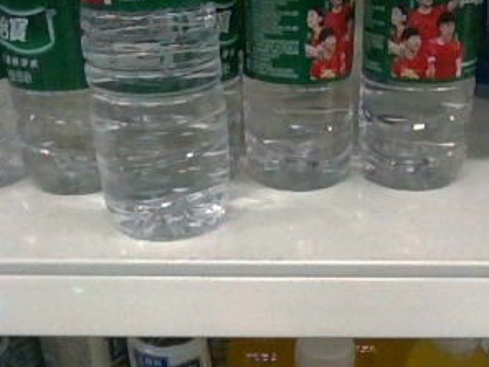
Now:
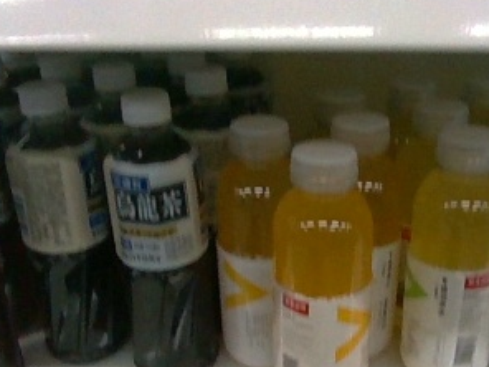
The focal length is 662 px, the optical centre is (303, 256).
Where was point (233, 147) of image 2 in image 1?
hidden
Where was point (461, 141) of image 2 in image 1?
hidden
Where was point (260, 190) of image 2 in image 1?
[267, 356]
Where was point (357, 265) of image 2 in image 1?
out of view
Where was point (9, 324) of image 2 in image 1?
out of view
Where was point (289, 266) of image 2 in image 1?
out of view
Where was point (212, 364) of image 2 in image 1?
out of view
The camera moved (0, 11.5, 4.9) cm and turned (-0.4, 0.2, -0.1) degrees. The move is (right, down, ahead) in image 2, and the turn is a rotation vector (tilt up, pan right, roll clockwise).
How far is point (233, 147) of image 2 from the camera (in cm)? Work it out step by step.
Same point in image 1: hidden, so can't triangulate
Depth ≈ 43.4 cm
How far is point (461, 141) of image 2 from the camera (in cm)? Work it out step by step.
Same point in image 1: hidden, so can't triangulate
Depth ≈ 40.7 cm
